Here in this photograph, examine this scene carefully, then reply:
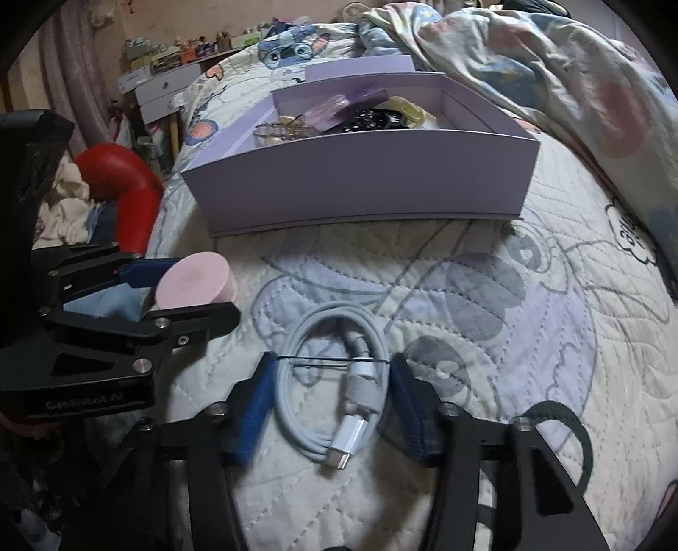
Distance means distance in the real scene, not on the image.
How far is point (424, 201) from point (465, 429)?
0.408ft

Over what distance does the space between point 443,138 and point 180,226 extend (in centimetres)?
19.9

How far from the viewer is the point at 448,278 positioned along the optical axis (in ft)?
0.44

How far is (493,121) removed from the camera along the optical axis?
14.3 centimetres

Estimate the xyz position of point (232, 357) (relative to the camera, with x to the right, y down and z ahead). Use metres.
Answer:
(-0.050, 0.033, 0.119)

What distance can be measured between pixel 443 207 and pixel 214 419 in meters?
0.16

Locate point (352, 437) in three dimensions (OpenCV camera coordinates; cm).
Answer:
(0.7, 5.7, 9.0)

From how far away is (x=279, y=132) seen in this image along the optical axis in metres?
0.23

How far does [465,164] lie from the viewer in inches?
4.65

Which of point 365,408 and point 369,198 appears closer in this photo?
point 365,408

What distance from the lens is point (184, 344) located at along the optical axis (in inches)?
4.20

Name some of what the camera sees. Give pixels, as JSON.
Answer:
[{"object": "coiled white cable", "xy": [327, 382]}]

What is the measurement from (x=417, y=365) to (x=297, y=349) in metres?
0.06

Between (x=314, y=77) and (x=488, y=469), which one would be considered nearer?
(x=488, y=469)

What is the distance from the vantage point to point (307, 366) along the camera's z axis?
117 millimetres

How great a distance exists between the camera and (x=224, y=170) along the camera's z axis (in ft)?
0.44

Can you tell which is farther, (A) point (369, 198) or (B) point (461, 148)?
(A) point (369, 198)

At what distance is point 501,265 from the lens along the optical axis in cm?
13.4
